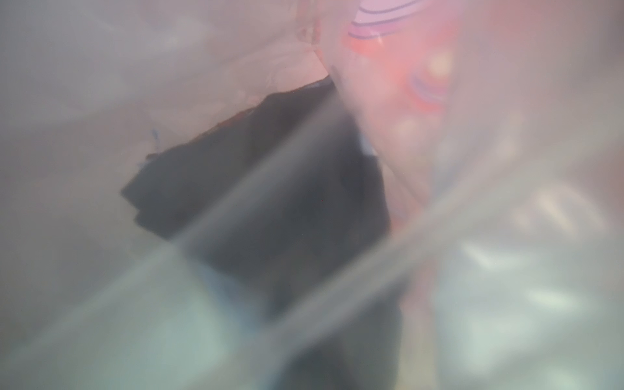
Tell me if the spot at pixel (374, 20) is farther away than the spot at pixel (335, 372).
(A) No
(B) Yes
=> B
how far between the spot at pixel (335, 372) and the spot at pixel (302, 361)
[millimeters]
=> 14 millimetres
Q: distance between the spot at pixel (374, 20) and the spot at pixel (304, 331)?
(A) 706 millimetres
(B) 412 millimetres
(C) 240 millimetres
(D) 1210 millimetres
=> B
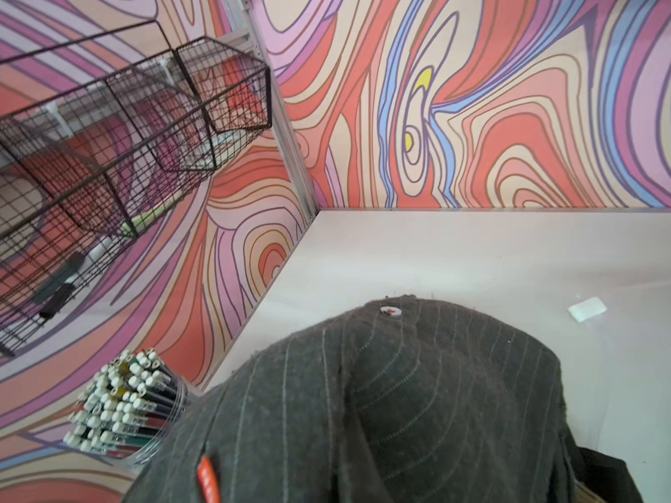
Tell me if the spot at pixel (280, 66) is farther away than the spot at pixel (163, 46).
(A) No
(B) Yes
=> B
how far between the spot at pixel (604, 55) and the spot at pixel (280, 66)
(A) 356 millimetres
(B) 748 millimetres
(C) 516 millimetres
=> C
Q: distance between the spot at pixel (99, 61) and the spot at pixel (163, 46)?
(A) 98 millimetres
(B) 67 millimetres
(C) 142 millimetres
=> A
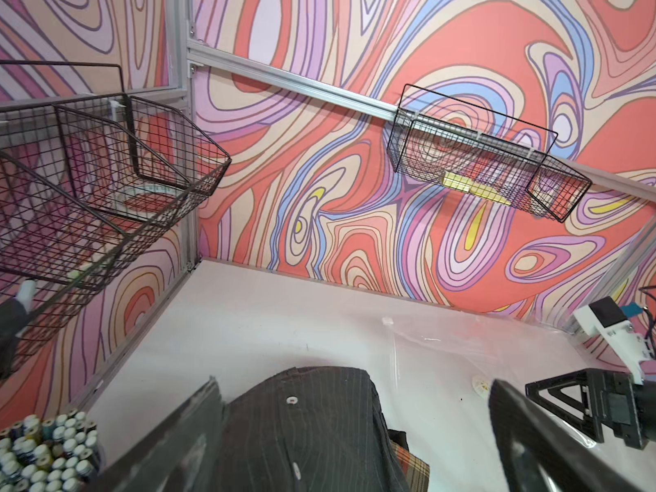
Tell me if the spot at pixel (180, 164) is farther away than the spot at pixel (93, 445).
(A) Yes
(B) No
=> A
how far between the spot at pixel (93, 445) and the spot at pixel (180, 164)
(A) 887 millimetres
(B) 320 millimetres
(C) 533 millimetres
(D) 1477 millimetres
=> C
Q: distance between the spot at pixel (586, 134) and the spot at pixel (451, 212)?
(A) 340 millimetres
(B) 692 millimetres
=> A
